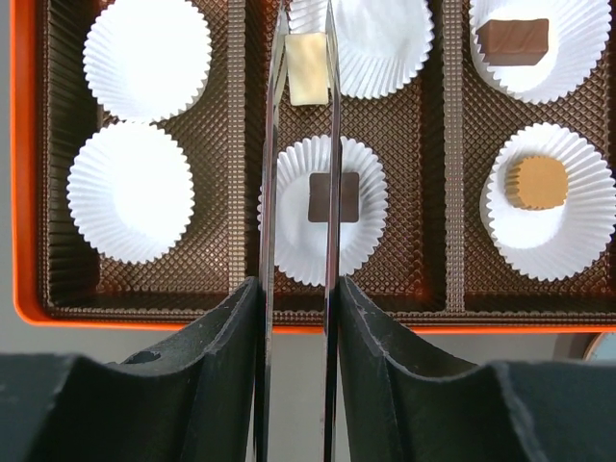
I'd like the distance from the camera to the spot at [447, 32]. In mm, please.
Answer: 177 mm.
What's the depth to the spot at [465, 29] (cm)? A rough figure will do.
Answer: 20 cm.
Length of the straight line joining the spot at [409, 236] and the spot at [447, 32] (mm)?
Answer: 104 mm.
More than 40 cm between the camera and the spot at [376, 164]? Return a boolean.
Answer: False
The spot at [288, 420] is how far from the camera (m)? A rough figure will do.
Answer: 0.23 m.
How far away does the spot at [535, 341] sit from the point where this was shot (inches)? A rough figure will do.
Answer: 9 in.
